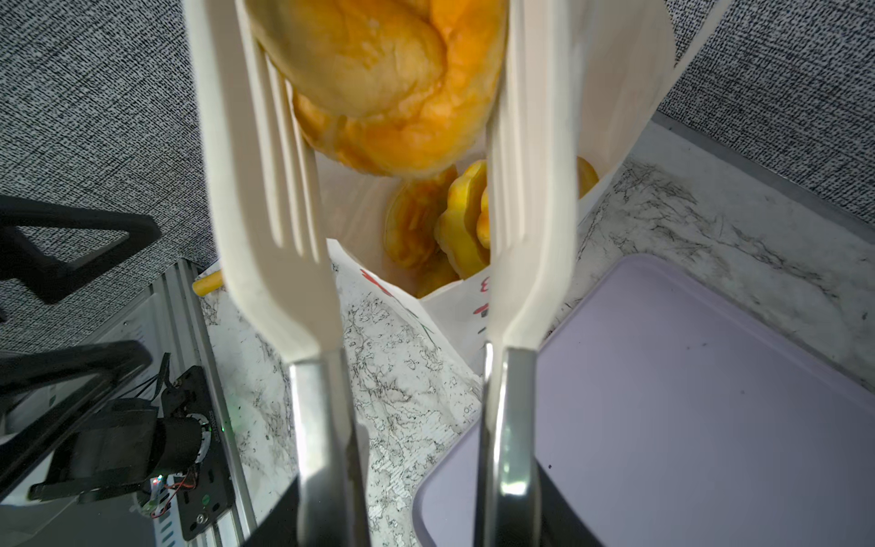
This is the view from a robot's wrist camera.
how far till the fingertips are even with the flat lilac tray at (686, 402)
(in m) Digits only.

0.149

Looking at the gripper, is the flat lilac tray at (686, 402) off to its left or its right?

right

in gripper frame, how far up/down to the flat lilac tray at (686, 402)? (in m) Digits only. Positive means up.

-0.155

